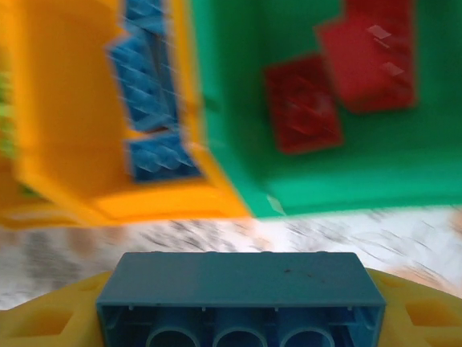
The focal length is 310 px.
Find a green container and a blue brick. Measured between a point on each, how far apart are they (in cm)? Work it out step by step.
Green container: pixel (423, 155), depth ≈ 13.3 cm
Blue brick: pixel (180, 306), depth ≈ 6.5 cm
Gap across the image ≈ 9.8 cm
Depth gap = 13.3 - 6.5 = 6.8 cm
Total distance = √(gap across the image² + depth gap²) = √(9.8² + 6.8²) = 11.9 cm
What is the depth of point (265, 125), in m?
0.170
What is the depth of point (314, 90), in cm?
16.4
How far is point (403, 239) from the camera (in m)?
0.172
